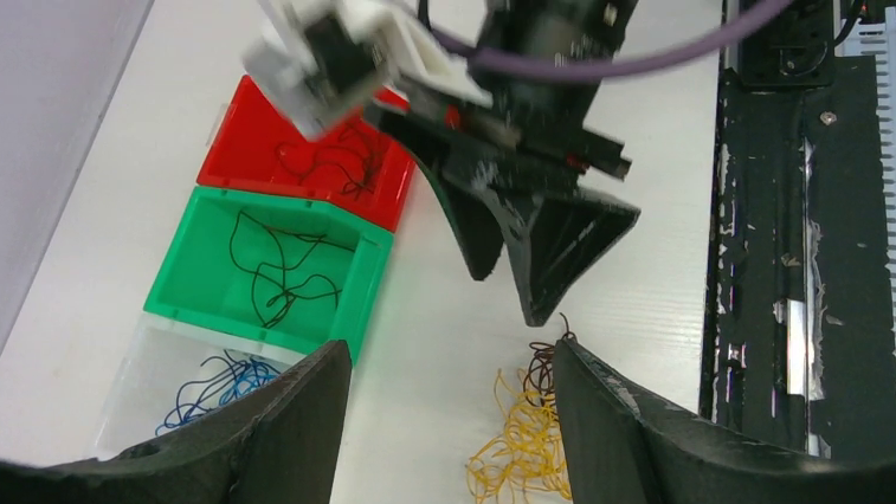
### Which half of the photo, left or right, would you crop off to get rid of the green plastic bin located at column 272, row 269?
Left.

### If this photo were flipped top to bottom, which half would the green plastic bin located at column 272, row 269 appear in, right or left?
Left.

